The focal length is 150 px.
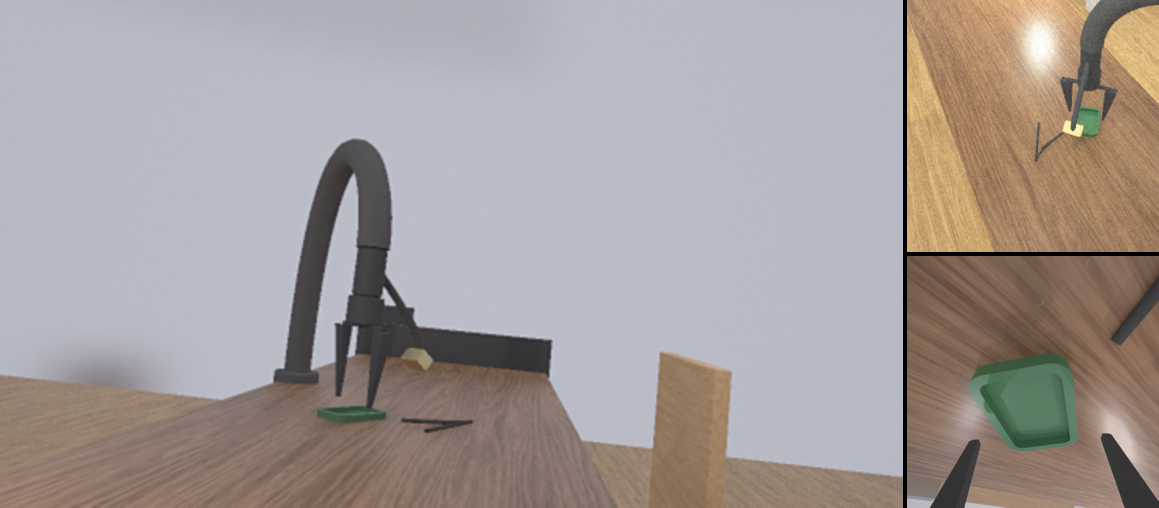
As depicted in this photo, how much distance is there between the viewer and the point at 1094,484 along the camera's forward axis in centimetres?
25.8

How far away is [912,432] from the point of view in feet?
0.490

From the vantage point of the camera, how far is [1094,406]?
12.3 cm

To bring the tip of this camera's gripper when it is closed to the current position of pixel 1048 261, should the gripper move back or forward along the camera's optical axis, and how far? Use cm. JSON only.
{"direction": "back", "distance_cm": 4.6}

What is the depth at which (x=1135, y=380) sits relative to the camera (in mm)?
104

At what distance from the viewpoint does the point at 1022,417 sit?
5.04 inches

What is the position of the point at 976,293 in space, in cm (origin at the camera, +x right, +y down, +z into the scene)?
(-2.6, -4.1, 7.1)

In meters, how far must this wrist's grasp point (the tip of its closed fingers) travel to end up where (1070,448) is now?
0.081

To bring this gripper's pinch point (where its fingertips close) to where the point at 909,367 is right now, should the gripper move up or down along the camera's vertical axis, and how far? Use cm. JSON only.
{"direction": "up", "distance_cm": 5.0}

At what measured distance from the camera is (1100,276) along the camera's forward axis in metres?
0.065

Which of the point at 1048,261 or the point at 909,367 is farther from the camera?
the point at 909,367

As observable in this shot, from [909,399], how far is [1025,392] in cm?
8.7

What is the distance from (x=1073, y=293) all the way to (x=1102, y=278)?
0.013m

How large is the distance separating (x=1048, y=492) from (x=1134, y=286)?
1.120 feet

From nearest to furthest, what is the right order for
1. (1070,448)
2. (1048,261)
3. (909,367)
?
1. (1048,261)
2. (909,367)
3. (1070,448)

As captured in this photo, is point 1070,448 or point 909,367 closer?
point 909,367

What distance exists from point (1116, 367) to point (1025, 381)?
0.061 metres

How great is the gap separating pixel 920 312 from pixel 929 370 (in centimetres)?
3.7

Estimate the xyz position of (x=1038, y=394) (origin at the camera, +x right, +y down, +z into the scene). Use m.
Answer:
(0.005, 0.009, 0.110)

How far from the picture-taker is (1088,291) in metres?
0.069

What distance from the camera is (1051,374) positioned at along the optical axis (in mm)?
98

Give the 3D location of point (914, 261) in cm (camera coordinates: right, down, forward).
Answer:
(-4.7, -4.9, 6.5)

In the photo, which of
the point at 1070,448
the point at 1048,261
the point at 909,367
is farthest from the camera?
the point at 1070,448

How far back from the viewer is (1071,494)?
30.1 centimetres

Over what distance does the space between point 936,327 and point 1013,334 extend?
1.58 inches
